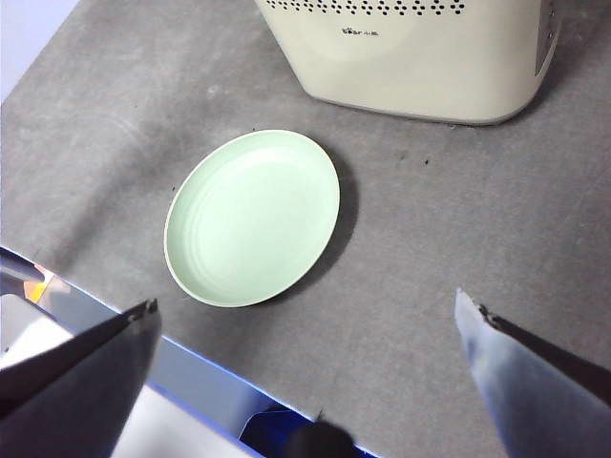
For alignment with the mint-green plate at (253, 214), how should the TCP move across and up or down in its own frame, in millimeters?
The alignment correction needed for the mint-green plate at (253, 214) in the gripper frame is 62 millimeters left and 79 millimeters down.
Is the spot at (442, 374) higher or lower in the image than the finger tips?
In the image, the spot at (442, 374) appears lower than the finger tips.
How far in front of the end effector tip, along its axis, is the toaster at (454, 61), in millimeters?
Approx. 240 millimeters.
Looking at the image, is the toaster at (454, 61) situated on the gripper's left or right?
Right, as far as I can tell.
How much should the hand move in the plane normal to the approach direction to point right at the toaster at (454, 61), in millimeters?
To center the toaster at (454, 61) on the tool axis, the gripper moves 109 millimeters right and 71 millimeters up.
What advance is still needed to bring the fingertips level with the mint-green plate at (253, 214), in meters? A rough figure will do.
Something like 0.31 meters.
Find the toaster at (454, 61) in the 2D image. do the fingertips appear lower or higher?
In the 2D image, the fingertips appear lower than the toaster at (454, 61).
